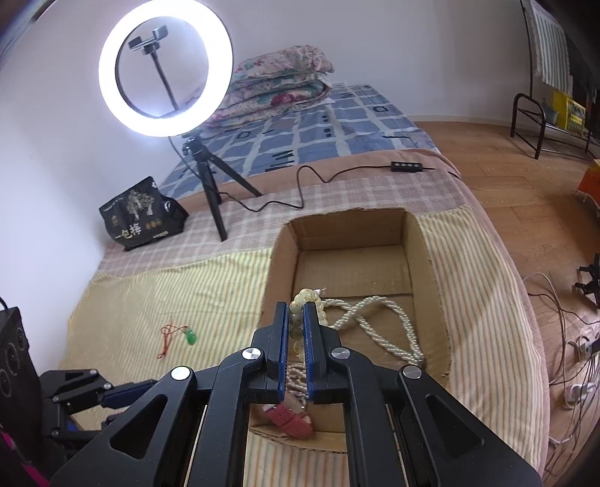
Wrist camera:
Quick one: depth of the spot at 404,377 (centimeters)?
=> 6.1 cm
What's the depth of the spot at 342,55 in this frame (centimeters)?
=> 101.9 cm
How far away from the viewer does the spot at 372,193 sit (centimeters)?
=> 39.2 cm
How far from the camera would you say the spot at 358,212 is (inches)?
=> 11.0 in
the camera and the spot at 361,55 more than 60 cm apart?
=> yes
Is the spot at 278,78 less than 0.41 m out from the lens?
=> no
